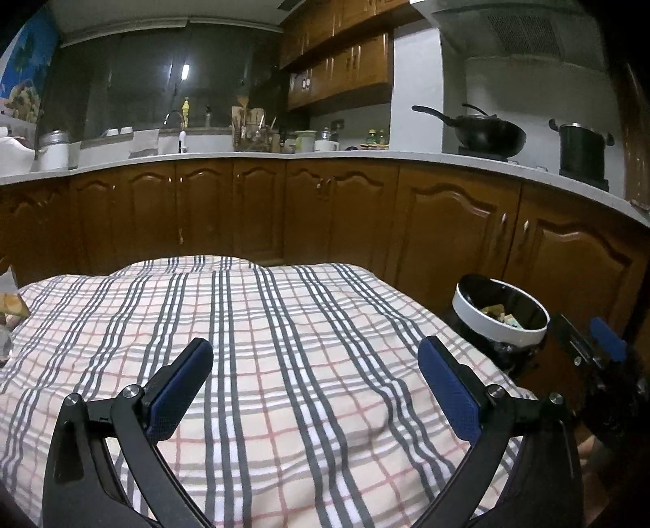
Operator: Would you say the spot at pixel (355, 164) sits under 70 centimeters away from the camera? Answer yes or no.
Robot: No.
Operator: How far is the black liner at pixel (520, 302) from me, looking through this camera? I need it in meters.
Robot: 0.384
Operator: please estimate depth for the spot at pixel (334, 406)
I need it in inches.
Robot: 7.7
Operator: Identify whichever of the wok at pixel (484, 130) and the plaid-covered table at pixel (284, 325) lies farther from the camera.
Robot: wok
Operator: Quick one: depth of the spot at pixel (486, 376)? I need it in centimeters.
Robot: 21.3
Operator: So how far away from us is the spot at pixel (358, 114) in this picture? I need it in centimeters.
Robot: 162.6
